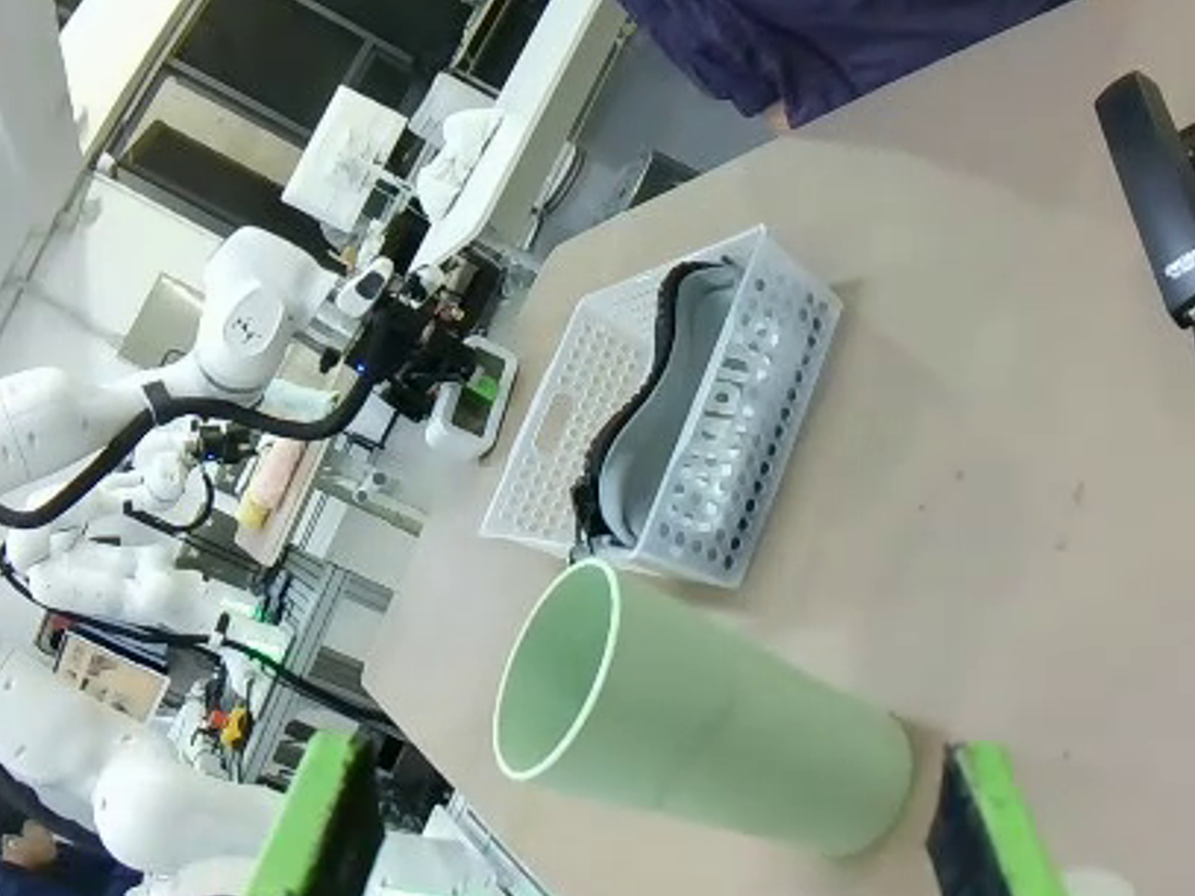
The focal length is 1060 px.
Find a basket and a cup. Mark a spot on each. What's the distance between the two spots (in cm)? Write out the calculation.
Basket: at (723, 398), depth: about 60.1 cm
Cup: at (709, 735), depth: about 36.9 cm
Difference across the image: about 13.3 cm
Depth difference = 60.1 - 36.9 = 23.2 cm
Straight-line distance = sqrt(difference across the image^2 + depth difference^2) = sqrt(13.3^2 + 23.2^2) = 26.7 cm
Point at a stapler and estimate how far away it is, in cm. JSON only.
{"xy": [1178, 215], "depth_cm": 35.5}
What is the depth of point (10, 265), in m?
5.077
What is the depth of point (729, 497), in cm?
60.3
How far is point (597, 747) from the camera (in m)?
0.354
